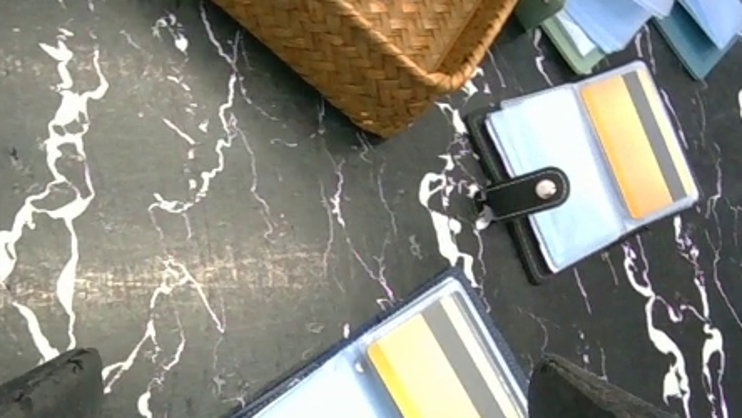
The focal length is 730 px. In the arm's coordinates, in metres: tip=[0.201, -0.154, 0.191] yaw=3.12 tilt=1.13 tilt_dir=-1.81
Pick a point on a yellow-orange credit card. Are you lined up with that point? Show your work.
Yellow-orange credit card: pixel (433, 360)
Where the gripper would land if lowered straight down: (144, 404)
Gap right in the picture ~ 0.137 m
Gap up in the picture ~ 0.024 m
Picture right, in the arm's axes = (cos(yaw), sin(yaw)) = (cos(3.12), sin(3.12)) = (-1.000, 0.022)
Picture up, in the arm's axes = (-sin(yaw), cos(yaw)) = (-0.022, -1.000)
Move = gap right * picture right + gap up * picture up = 0.137 * (-1.000, 0.022) + 0.024 * (-0.022, -1.000) = (-0.138, -0.021) m
New position = tip + move = (0.201, -0.154) + (-0.138, -0.021) = (0.063, -0.175) m
Length of the move = sqrt((-0.138)**2 + (-0.021)**2) = 0.140 m
Lined up (within 0.02 m)? 0.140 >= 0.02, so no
